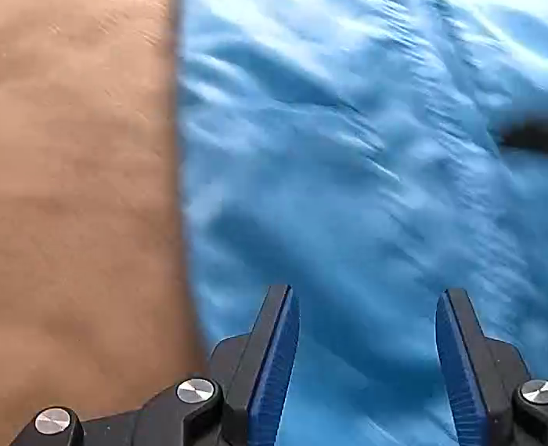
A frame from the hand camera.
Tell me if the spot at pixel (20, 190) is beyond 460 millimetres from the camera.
no

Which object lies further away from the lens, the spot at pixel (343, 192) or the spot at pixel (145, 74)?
the spot at pixel (145, 74)

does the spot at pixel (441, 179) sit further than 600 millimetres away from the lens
no

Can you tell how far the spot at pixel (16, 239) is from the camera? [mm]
roughly 199 millimetres

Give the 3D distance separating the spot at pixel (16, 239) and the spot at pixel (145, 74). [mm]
roughly 110 millimetres

